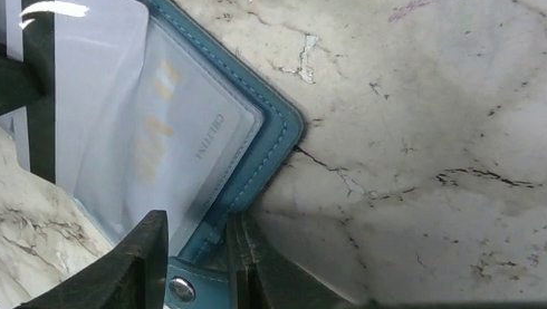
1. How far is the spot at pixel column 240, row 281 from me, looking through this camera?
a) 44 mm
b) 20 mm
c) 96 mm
c
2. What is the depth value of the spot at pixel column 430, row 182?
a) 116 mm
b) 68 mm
a
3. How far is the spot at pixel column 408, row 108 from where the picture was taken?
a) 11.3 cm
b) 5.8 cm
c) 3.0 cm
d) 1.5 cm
a
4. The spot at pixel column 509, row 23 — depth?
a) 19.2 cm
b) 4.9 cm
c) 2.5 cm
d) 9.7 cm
d
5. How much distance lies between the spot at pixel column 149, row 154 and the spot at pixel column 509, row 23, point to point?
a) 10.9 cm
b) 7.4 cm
a
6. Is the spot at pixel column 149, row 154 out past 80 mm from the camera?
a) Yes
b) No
a
